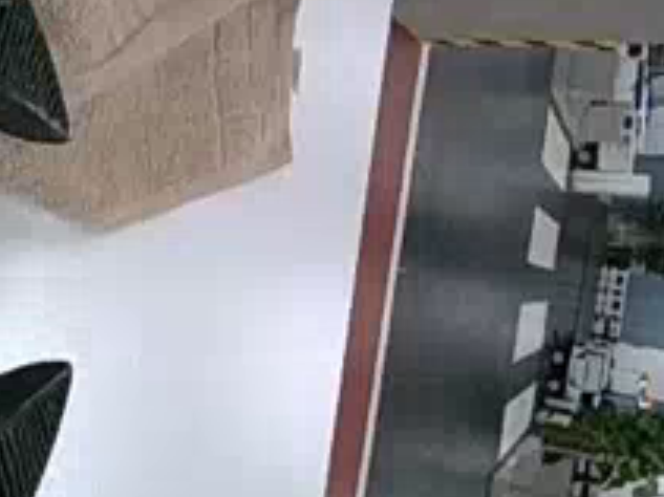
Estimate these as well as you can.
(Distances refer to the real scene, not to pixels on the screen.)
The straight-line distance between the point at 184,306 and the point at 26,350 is 3.8 inches.
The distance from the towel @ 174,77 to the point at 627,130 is 349.8 inches.
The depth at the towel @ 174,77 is 12.6 inches.
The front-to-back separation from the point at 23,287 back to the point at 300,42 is 6.0 inches.
